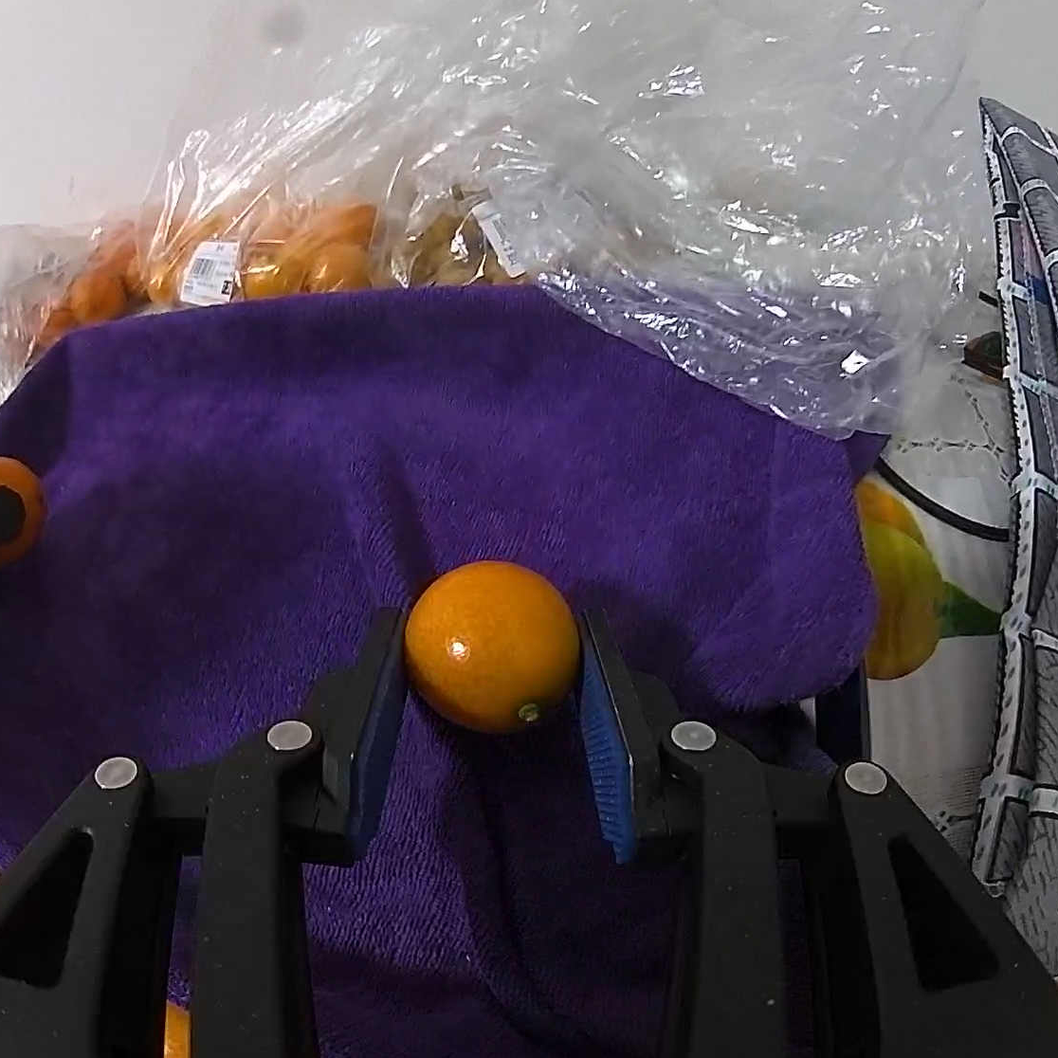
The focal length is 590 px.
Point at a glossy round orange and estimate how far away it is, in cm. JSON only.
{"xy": [492, 637], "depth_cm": 10.2}
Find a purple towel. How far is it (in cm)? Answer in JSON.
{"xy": [261, 475], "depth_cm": 19.1}
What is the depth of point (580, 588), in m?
0.143
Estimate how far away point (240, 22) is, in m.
0.228
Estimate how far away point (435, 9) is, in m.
0.222
